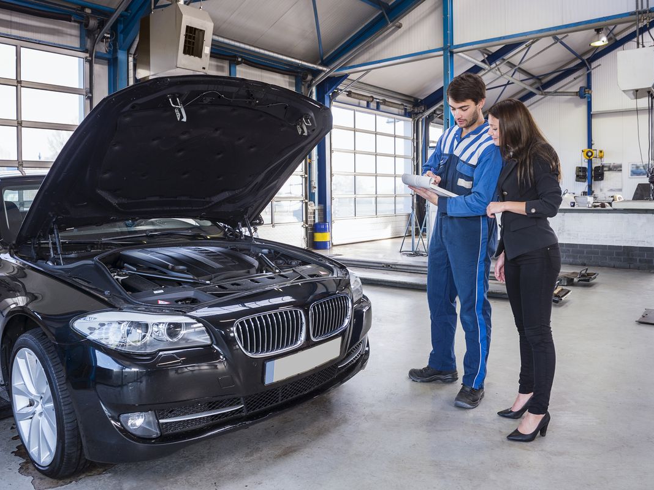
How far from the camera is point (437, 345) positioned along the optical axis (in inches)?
109

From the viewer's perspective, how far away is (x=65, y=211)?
2066mm

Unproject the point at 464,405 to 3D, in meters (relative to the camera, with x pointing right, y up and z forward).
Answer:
(0.64, -0.75, 2.42)

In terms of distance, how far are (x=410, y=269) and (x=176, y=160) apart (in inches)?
189

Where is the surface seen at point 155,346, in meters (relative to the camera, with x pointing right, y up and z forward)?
(-0.53, -0.31, 1.59)

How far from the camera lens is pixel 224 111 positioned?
218 cm

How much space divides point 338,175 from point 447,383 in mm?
9156

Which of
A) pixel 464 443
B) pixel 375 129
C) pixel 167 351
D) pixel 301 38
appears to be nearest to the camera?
pixel 167 351

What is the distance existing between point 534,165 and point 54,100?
22.6ft

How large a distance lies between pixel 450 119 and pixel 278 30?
3.42 metres

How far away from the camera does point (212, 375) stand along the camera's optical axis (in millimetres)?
1625

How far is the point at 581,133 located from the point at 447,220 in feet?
46.0

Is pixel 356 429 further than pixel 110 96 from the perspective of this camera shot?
Yes

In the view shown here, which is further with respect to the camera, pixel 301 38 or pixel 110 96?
pixel 301 38

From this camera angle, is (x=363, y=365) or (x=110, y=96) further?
(x=363, y=365)

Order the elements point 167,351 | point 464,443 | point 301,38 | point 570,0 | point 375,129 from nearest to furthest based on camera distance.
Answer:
1. point 167,351
2. point 464,443
3. point 570,0
4. point 301,38
5. point 375,129

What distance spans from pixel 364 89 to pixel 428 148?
331 cm

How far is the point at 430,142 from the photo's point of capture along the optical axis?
15118 mm

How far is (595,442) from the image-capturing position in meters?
2.09

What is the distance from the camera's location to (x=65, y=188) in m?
1.95

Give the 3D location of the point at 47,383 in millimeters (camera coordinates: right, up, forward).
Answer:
(-948, -471, 1729)

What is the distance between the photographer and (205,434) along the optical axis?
64.5 inches

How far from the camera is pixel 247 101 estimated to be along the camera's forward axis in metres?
2.18
